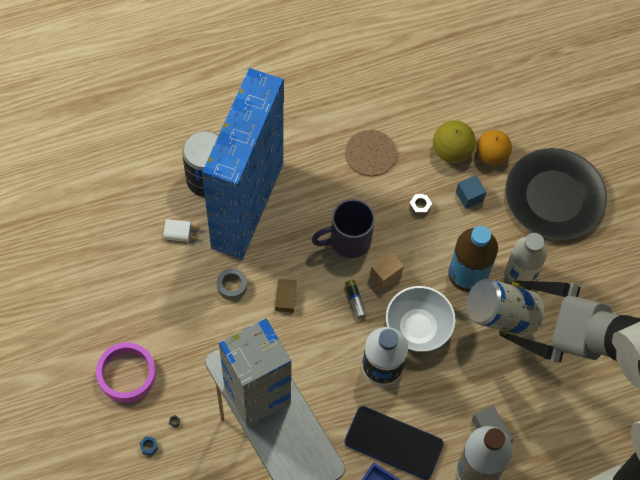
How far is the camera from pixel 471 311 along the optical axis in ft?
6.855

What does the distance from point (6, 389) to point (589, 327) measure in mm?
923

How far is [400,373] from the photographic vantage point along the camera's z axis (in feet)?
6.965

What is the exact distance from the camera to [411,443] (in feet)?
6.877

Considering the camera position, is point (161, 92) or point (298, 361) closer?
point (298, 361)

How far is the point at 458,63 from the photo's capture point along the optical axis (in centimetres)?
239.7

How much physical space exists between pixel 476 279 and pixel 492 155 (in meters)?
0.238

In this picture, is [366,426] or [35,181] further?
[35,181]

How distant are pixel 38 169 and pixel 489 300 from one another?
0.812m

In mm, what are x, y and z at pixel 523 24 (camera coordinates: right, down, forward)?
(374, -396, 2435)

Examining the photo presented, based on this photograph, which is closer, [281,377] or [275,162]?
[281,377]

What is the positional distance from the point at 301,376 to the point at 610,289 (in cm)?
54.1

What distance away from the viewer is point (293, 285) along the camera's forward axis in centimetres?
219.1

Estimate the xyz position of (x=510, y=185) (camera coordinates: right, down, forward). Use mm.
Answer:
(328, -94, 2282)

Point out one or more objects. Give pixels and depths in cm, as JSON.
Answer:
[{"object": "nut", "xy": [420, 210], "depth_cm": 225.5}, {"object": "phone", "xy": [394, 442], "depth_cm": 209.6}]

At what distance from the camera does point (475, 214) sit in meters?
2.273

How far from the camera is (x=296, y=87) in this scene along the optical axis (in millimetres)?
2367

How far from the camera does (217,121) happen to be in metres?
2.334
